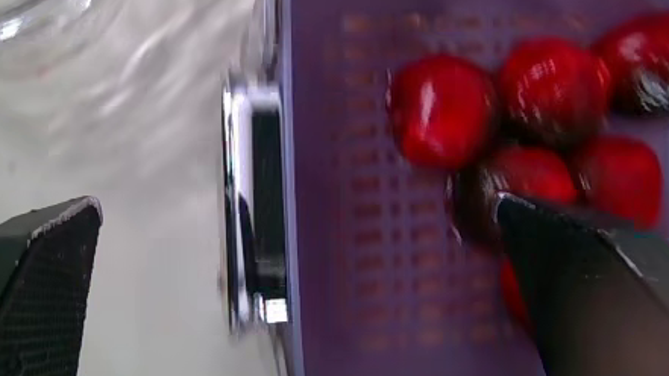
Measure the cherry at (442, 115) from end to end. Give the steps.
True size: about 3.2 cm
Opposite edges: (442, 55), (442, 167)
Size in pixels = 167 - 55 = 112 px
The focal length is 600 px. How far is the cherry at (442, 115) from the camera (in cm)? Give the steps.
Depth = focal length * true size / size in pixels = 600 * 3.2 / 112 = 17.1 cm
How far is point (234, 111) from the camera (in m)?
0.109
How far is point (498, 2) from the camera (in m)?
0.177
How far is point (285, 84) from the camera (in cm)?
11.0
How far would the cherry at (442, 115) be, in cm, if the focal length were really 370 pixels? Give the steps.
Depth = focal length * true size / size in pixels = 370 * 3.2 / 112 = 10.6 cm
